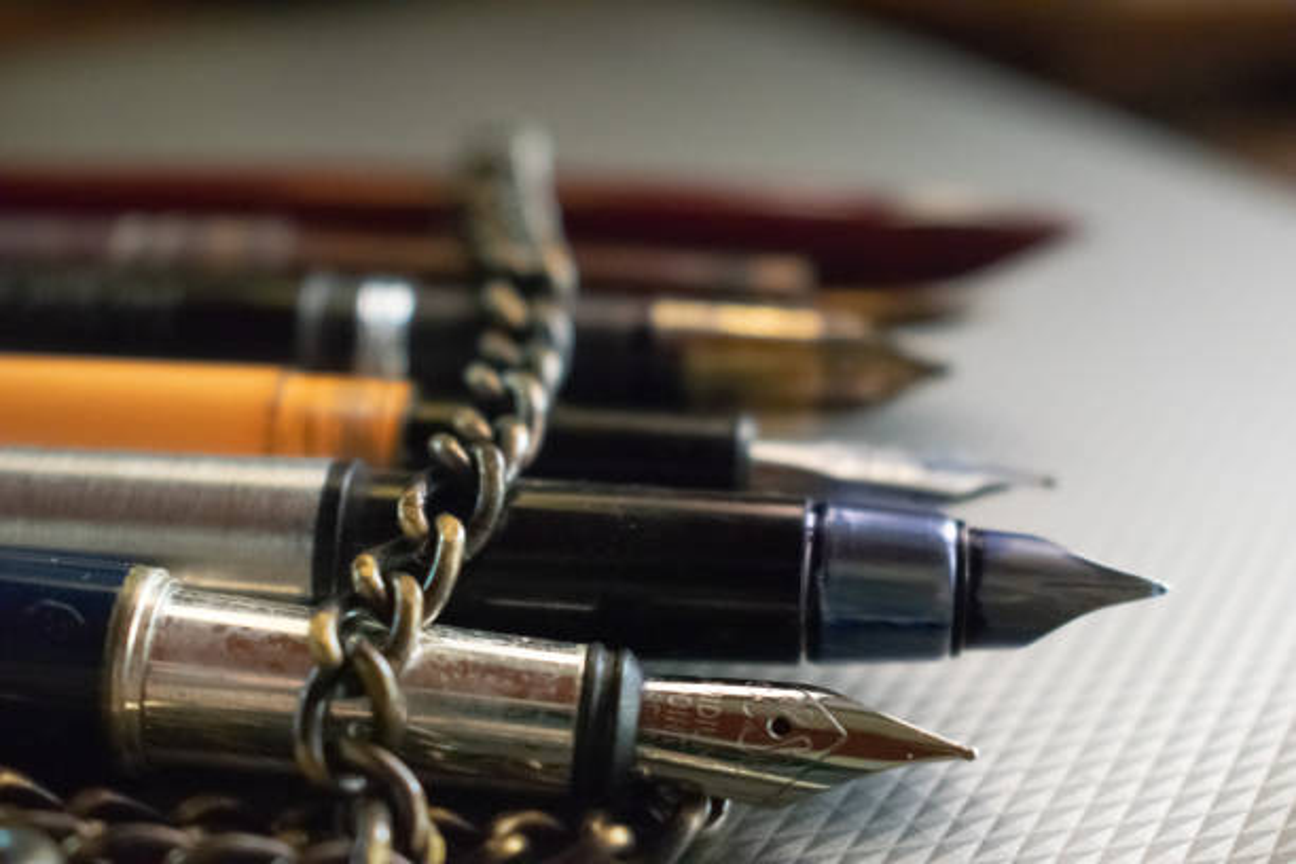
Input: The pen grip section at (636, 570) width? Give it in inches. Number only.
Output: 0.4
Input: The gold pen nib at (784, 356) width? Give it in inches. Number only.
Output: 0.3
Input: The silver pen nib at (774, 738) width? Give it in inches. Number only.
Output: 0.3
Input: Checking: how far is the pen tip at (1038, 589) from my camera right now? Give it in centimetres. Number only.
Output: 13.2
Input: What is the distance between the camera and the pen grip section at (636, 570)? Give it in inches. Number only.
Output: 5.3
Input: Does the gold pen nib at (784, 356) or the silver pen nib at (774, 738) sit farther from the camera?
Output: gold pen nib
